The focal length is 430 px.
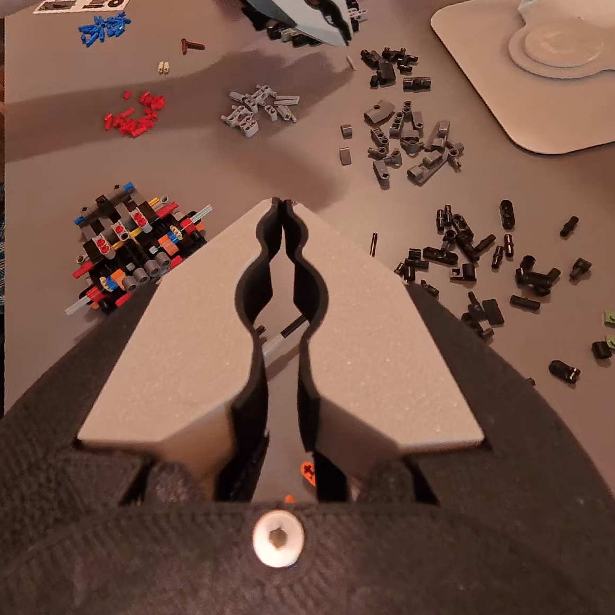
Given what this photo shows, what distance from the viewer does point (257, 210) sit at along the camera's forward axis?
0.119m

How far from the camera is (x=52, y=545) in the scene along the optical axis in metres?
0.052

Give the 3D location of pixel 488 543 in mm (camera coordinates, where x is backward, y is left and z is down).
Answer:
(-55, -21, 26)

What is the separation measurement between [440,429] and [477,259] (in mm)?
245

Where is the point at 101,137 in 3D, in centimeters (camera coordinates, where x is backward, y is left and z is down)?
(-39.6, 20.9, -17.3)

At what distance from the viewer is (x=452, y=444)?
69 mm

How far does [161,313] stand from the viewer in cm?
8.6

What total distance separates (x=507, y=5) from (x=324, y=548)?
1.723ft

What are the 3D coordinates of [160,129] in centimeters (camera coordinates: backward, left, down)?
(-39.0, 14.6, -17.7)

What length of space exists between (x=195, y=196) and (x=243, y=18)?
0.903ft

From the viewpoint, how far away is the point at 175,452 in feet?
0.218

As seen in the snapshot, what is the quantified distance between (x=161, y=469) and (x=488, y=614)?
0.042m

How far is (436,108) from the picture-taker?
1.179 feet

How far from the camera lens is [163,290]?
9.1 cm

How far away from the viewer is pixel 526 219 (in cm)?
30.2

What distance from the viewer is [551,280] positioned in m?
0.277

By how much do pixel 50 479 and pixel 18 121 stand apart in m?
0.513
